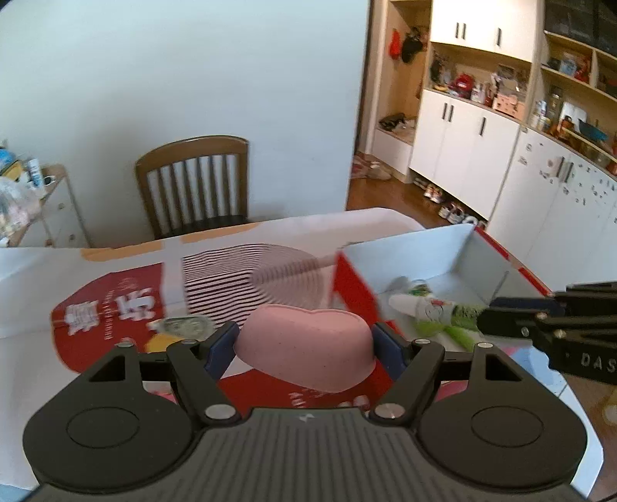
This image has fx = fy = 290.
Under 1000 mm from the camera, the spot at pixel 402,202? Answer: no
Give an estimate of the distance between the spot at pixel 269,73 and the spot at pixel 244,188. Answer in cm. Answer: about 49.0 cm
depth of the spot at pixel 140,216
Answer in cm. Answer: about 107.3 cm
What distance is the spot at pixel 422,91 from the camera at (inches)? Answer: about 82.2 in
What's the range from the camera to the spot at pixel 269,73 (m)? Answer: about 0.949 m
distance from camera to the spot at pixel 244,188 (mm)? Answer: about 1170 mm
